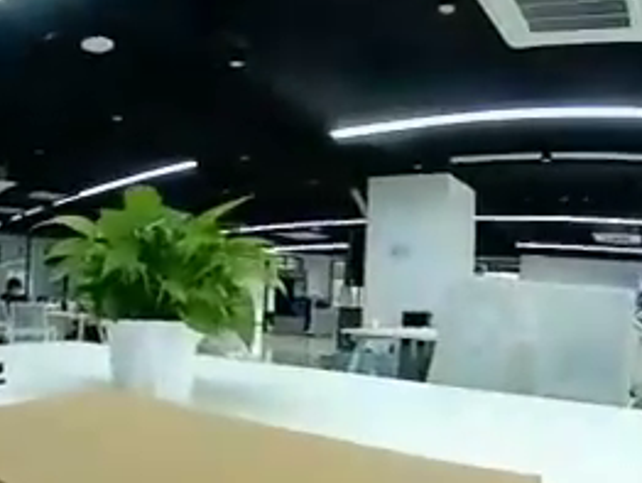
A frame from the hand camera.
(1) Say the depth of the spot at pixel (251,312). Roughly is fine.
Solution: The depth is 81 centimeters.
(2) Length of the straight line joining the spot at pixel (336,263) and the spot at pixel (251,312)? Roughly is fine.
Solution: Best guess: 461 centimeters.
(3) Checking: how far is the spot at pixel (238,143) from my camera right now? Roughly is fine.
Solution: Maybe 477 centimeters.
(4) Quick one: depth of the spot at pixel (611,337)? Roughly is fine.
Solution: About 96 centimeters.
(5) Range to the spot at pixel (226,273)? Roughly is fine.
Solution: The camera is 79 centimeters from the spot at pixel (226,273).
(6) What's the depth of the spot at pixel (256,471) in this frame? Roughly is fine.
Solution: Somewhere near 17 centimeters.
